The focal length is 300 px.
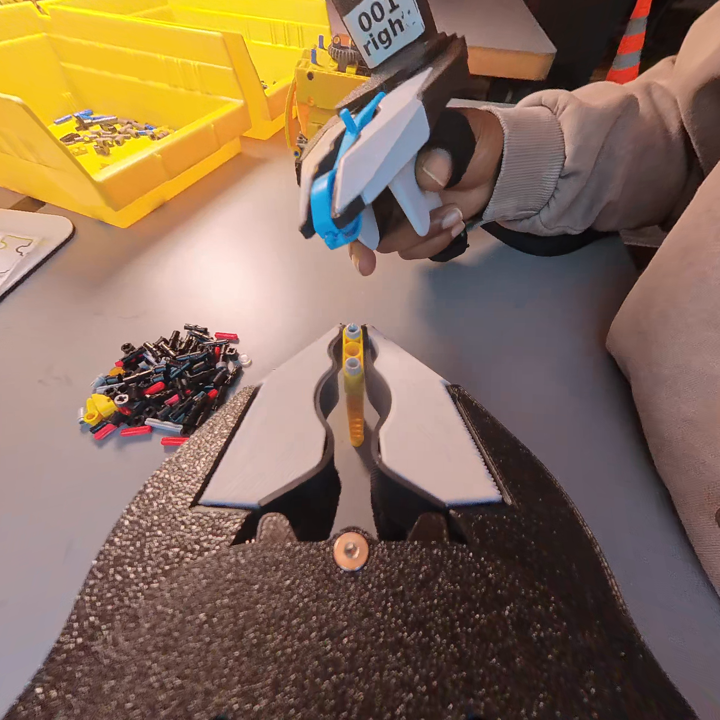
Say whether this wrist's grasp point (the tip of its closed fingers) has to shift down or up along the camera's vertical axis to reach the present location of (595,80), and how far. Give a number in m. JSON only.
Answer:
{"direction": "up", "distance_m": 1.745}

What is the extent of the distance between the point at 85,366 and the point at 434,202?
0.855 feet

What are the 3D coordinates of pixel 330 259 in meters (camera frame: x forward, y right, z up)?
(0.277, -0.027, 0.092)

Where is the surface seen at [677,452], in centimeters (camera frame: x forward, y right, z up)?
(16.8, 17.7, -5.1)

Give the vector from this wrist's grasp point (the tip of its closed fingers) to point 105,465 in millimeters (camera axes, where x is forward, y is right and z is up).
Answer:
(19, -144, -75)

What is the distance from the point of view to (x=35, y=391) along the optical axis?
195 mm

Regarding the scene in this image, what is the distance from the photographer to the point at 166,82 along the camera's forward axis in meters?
0.358

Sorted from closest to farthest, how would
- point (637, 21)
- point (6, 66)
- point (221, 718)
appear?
point (221, 718)
point (6, 66)
point (637, 21)

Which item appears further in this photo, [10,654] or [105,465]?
[105,465]

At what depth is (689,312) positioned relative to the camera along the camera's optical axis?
0.167 m

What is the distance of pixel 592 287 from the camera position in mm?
265

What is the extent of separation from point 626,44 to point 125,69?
2369mm

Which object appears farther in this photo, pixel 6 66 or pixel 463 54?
pixel 6 66

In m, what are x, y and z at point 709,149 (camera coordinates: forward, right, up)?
(0.233, 0.270, 0.163)

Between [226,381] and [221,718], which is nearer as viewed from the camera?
[221,718]

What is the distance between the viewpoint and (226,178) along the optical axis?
34.9cm

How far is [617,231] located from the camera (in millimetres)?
313

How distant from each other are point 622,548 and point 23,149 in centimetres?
49.5

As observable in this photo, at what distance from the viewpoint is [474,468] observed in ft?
0.233

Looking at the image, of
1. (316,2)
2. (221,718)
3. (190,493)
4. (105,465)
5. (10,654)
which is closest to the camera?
(221,718)

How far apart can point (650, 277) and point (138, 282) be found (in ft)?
1.247

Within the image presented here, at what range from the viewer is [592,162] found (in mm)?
235

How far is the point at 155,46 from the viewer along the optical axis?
1.100ft

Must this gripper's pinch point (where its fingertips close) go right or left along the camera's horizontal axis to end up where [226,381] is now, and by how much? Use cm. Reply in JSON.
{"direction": "left", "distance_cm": 8.7}

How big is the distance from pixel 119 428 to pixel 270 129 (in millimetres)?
411

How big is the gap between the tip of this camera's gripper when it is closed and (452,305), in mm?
127

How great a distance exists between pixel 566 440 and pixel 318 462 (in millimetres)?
183
